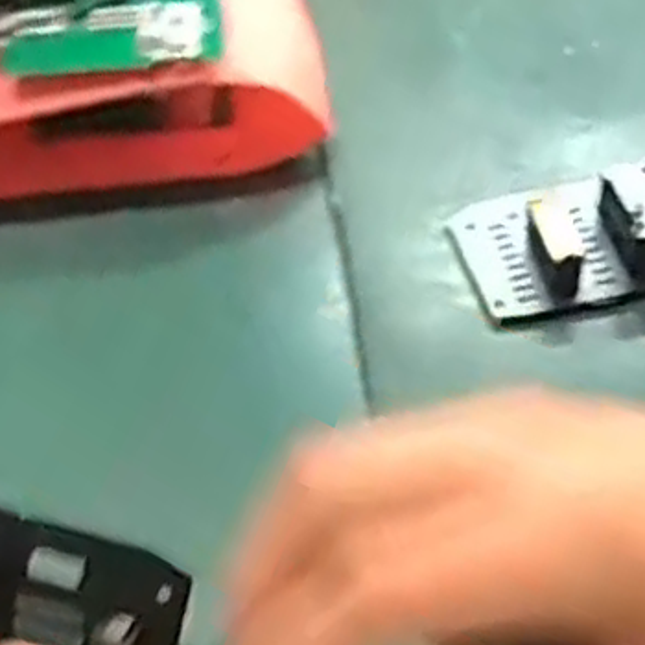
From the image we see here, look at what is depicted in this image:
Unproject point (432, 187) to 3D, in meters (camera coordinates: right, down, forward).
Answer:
(0.043, -0.053, 0.468)

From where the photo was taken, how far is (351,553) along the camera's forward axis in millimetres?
240

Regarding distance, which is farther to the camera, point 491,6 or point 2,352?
point 491,6

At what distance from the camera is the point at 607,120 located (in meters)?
0.493

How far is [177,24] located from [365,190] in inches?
3.71

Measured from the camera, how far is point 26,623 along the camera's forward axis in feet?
1.117

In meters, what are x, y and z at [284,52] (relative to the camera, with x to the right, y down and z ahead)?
(-0.014, -0.102, 0.451)

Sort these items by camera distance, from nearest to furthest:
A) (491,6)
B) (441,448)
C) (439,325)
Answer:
(441,448)
(439,325)
(491,6)

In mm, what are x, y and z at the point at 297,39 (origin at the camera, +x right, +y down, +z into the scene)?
(-10, -111, 464)

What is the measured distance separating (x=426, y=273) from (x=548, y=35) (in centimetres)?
14.3

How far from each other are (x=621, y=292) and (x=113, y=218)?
0.194 m

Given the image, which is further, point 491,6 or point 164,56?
point 491,6

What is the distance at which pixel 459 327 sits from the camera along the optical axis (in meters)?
0.423

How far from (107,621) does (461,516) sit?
136 millimetres

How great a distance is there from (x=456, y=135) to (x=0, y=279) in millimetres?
185

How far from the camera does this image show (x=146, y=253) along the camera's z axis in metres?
0.457

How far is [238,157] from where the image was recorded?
490mm

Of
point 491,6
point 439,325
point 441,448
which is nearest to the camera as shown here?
point 441,448

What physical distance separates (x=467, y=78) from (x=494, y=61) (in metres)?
0.018

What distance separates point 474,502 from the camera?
0.784ft

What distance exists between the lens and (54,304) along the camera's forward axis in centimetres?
44.4

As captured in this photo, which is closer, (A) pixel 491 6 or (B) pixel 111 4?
(B) pixel 111 4

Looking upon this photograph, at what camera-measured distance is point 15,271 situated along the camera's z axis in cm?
44.6
